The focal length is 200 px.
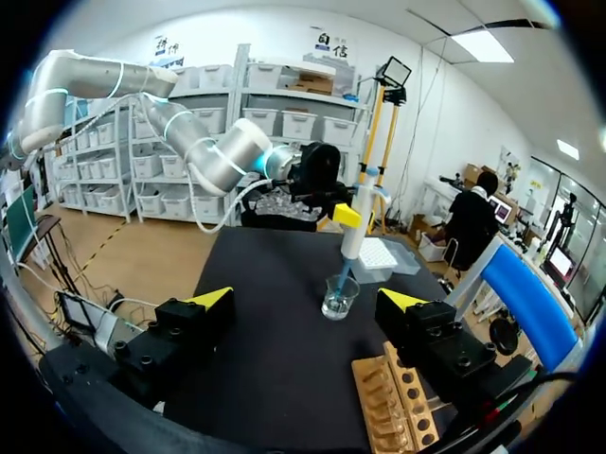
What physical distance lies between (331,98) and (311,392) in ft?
5.80

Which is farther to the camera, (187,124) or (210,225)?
(210,225)

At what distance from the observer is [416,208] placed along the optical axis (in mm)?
2510

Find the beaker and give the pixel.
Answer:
[340,297]

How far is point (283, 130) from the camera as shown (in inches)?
60.76

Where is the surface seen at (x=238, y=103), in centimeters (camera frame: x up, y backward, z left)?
(96.6, -137.1, 56.4)

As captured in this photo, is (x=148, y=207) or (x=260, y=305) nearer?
(x=260, y=305)

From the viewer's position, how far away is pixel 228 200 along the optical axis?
1.78 meters

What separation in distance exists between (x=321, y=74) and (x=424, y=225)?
2.05 metres

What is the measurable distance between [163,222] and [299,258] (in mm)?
2035

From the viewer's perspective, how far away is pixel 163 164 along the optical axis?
4.881 feet

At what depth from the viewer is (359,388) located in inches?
9.47

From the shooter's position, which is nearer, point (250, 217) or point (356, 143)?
point (250, 217)

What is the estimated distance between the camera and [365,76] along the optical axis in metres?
1.75

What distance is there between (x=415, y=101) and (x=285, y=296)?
2625 mm

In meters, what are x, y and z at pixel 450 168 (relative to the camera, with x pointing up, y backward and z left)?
(0.788, -2.380, -2.166)

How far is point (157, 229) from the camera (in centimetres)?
170.8

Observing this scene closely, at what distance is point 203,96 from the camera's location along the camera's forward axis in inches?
63.51
